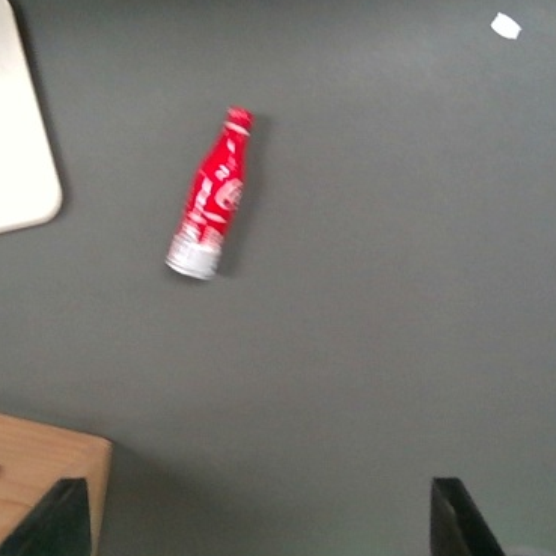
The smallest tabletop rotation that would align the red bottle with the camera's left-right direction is 70 deg.
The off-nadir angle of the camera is 8 deg.
